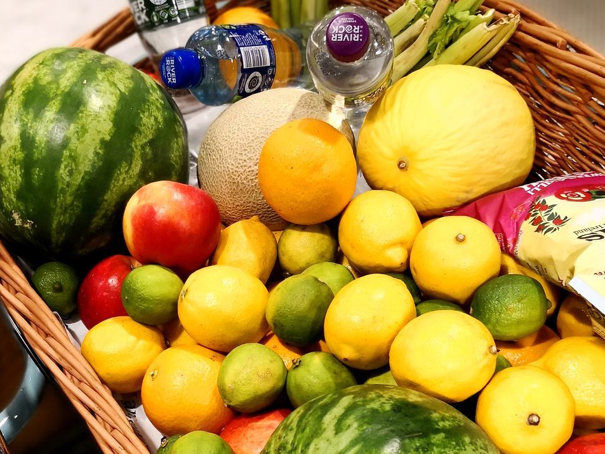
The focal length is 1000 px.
1. I need the width of the red apple @ (172,225). Round it.
8 cm.
2. I need the width of the orange fruit @ (306,171). Round it.
8 cm.
3. I need the width of the clear water bottle @ (237,61). Round it.
6 cm.
4. I need the width of the cantaloupe melon. Round it.
12 cm.
5. Is it the orange fruit @ (306,171) or the clear water bottle @ (237,61) that's closer to the camera?
The orange fruit.
6. How far back from the lens is the red apple @ (172,225)? Round it.
76 cm.
